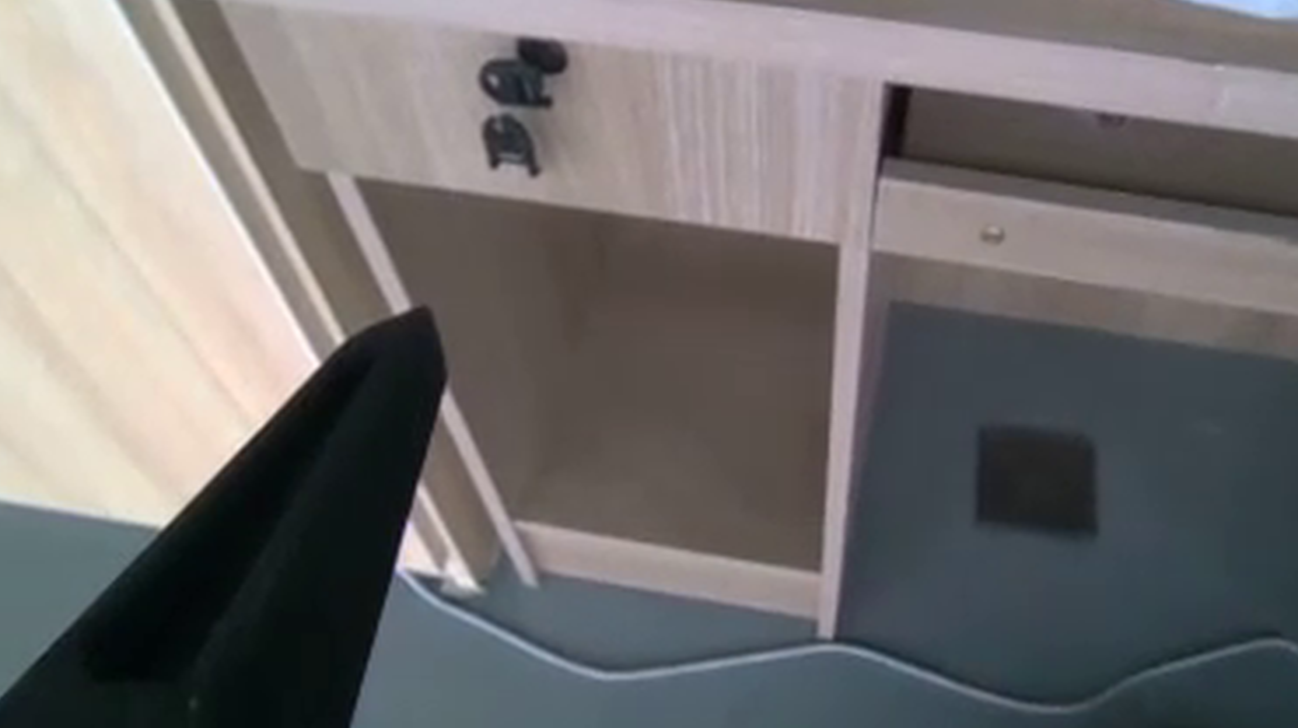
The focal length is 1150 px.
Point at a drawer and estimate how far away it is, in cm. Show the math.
Pixel: (680, 138)
Edge pixels: (264, 86), (864, 163)
Span in the image = √((864 - 264)² + (163 - 86)²) = 605 px
Actual span ≈ 26.1 cm
Distance from the camera = focal length × actual span / span in the image = 1150 × 26.1 / 605 = 49.6 cm
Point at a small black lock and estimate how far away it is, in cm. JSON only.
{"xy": [509, 141], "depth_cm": 46.6}
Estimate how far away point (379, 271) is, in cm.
61.9
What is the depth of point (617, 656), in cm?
94.4
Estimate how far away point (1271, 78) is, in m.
0.386
